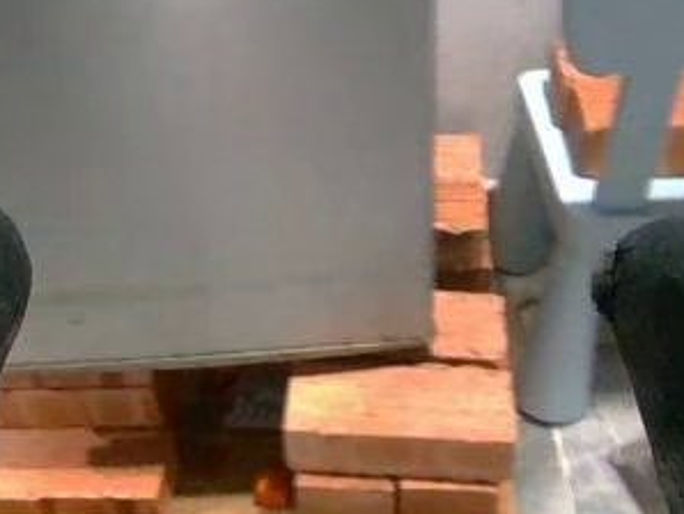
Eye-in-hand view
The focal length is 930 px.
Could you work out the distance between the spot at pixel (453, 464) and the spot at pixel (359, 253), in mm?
211 millimeters.
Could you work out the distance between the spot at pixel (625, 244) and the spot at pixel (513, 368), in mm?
1003 millimeters.
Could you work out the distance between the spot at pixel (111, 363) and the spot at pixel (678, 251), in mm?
831 millimeters.
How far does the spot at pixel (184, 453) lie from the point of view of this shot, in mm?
1035 millimeters.
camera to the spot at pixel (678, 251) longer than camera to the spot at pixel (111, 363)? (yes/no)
No.
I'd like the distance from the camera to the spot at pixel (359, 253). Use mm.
817 millimeters.
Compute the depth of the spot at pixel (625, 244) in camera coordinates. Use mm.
105 millimeters.
